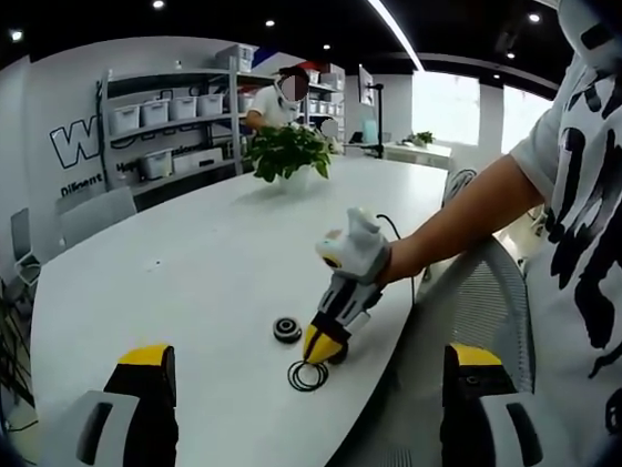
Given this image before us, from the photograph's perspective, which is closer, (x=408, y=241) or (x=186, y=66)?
(x=408, y=241)

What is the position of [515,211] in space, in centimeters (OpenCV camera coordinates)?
(28.3, -3.4, 23.5)

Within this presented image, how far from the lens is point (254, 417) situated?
0.220 m

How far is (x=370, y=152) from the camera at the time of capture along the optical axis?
220.0 cm

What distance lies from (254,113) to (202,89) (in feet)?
5.292

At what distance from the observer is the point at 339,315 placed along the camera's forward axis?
279 mm

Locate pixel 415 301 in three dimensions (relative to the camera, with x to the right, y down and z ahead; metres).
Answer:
(0.199, 0.128, 0.405)

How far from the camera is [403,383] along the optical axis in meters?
0.265

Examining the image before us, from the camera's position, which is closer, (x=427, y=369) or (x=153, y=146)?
(x=427, y=369)

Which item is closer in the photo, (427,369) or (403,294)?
(427,369)

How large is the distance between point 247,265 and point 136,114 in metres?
1.997

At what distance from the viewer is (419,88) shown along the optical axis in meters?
4.308

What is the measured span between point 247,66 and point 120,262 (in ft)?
9.300

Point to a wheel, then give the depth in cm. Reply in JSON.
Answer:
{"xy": [287, 328], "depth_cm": 33.6}

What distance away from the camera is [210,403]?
0.760 feet

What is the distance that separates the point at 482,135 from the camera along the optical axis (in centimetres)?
388.8

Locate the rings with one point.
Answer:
(307, 376)

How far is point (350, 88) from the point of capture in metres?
4.983

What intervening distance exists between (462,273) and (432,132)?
5492mm
